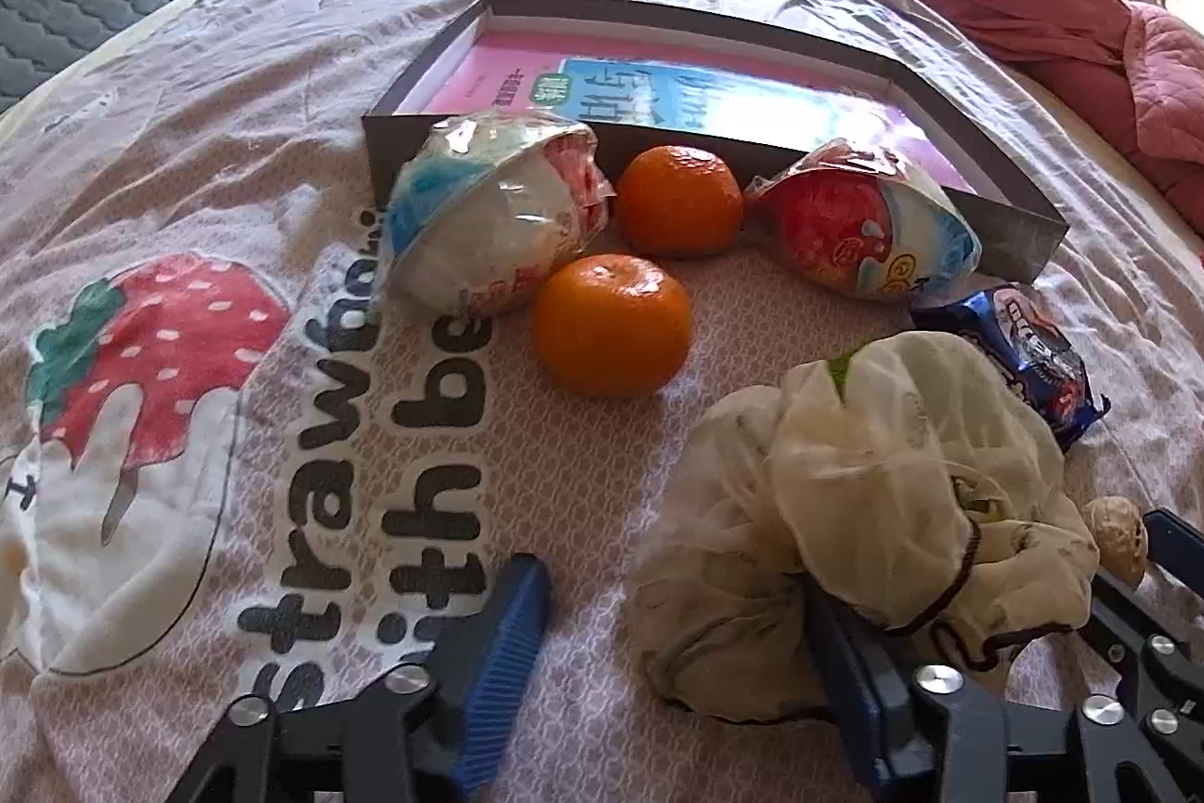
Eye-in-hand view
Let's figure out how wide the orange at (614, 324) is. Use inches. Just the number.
1.5
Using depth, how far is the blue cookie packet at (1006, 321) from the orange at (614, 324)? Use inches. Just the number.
4.9
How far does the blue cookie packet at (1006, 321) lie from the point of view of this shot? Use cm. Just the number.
16.1
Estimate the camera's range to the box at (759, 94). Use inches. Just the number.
11.7
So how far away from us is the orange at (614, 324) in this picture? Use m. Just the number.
0.125
